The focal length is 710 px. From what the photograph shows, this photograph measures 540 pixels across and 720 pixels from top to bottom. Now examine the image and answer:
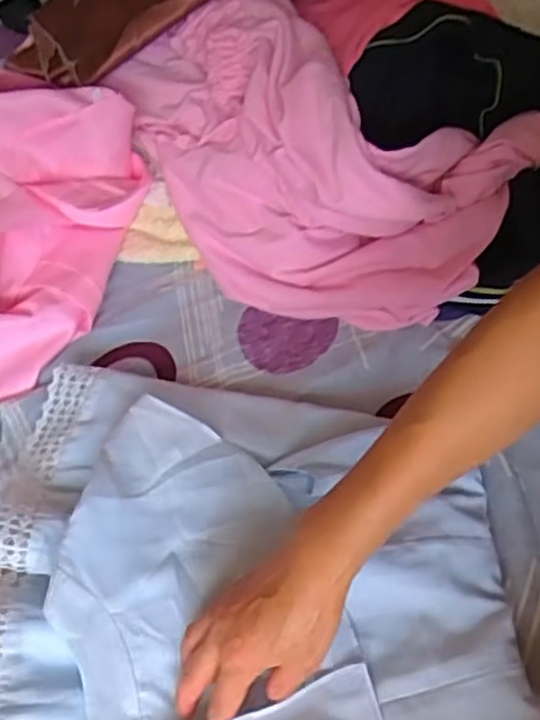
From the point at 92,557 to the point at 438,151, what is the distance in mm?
417

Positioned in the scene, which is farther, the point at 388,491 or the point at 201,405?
the point at 201,405

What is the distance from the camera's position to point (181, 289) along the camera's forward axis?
2.212 ft

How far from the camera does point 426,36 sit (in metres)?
0.602

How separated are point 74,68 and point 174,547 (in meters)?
0.480

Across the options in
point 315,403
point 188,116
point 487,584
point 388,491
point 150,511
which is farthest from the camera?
point 188,116

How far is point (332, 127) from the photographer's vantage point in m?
0.534

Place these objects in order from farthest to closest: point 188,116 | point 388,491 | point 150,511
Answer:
point 188,116, point 150,511, point 388,491

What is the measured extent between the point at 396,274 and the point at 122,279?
0.865 ft

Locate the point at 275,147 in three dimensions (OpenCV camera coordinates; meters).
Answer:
(0.005, -0.173, 0.574)

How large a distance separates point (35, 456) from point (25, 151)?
0.280 metres

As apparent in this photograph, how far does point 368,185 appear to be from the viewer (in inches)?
20.86

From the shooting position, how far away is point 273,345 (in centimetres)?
62.6

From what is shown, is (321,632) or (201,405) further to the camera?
(201,405)

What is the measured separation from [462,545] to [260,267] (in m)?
0.295

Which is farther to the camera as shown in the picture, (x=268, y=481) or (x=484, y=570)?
(x=268, y=481)

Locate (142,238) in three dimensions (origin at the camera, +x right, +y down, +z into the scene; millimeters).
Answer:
(-125, -119, 701)

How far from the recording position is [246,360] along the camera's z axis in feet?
2.026

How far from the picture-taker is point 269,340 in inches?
24.85

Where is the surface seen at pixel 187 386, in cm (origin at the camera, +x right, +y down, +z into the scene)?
(-6.9, 2.2, 60.0)

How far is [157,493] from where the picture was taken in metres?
0.522

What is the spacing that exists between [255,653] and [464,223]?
0.388m

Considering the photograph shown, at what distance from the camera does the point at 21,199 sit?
0.641m
